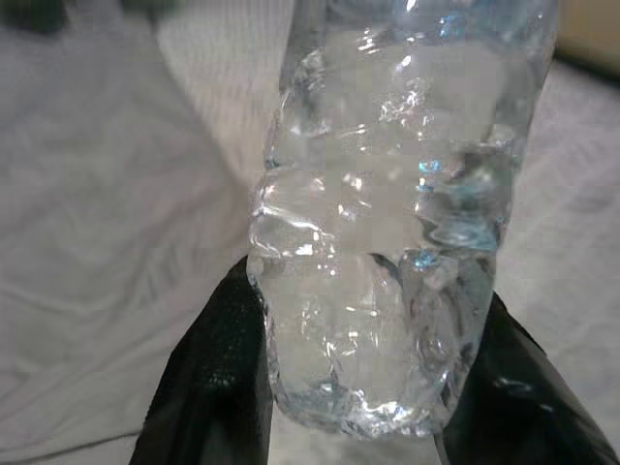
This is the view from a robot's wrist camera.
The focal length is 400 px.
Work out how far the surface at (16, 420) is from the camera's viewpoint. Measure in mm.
Estimated at 222 mm.
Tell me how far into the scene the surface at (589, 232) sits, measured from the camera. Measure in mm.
It's roughly 345 mm from the lens.
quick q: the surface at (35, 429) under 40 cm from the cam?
Yes
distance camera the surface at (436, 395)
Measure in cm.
Close to 6.4 cm.
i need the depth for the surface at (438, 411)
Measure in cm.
Estimated at 6.5 cm.
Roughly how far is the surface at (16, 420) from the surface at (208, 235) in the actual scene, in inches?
Looks like 7.0 in.
